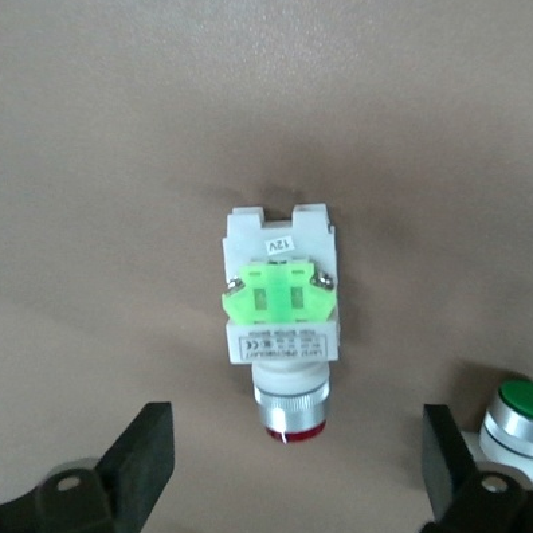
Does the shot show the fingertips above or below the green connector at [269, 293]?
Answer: below
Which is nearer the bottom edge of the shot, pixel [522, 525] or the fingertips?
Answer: pixel [522, 525]
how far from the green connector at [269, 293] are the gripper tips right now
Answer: around 0.048 m
